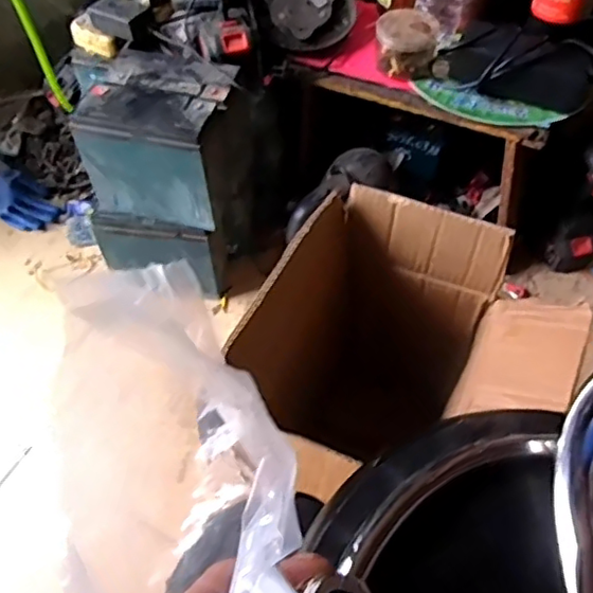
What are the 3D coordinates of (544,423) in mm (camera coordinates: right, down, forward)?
(133, 68, 341)

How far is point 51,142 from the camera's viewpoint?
1209 millimetres

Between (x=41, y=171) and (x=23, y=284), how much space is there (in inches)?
9.99

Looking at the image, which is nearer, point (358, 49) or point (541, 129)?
point (541, 129)

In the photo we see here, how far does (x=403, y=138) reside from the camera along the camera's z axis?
1.02 meters

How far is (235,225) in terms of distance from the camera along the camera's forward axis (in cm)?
106.6

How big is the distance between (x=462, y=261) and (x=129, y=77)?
0.51 m

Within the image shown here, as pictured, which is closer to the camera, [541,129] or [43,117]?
[541,129]

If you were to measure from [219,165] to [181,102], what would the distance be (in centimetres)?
9.4

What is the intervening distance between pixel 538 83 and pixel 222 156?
42.8 cm

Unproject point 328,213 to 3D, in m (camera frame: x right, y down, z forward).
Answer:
(0.031, -0.081, 0.617)

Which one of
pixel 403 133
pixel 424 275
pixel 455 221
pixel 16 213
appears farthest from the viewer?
pixel 16 213

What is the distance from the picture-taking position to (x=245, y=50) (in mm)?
862

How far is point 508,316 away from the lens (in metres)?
0.62

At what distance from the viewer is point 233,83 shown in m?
0.83

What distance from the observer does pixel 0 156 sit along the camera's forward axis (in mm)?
1206

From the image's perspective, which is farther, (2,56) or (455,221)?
(2,56)

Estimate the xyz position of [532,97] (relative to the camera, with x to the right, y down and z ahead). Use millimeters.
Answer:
(315, -266, 851)

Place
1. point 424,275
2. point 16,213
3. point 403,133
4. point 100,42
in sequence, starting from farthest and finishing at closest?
point 16,213, point 403,133, point 100,42, point 424,275

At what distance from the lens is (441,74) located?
0.91 metres

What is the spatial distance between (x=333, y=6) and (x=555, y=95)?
35.6 cm

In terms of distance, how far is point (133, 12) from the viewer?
905mm

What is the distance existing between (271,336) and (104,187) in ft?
1.53
